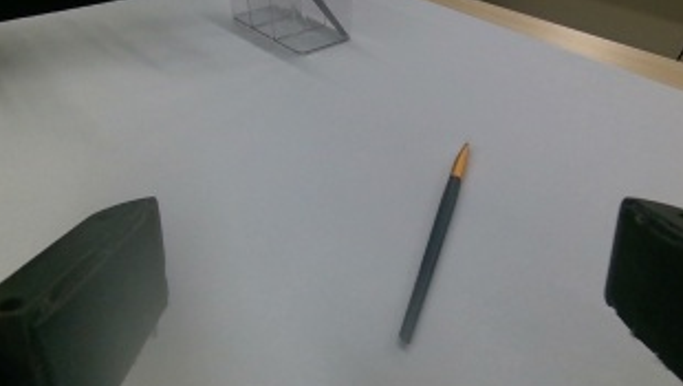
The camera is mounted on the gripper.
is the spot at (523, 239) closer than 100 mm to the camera no
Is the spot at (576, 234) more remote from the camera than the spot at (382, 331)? yes
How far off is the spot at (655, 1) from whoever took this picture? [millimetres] 1219
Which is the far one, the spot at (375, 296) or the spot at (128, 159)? spot at (128, 159)
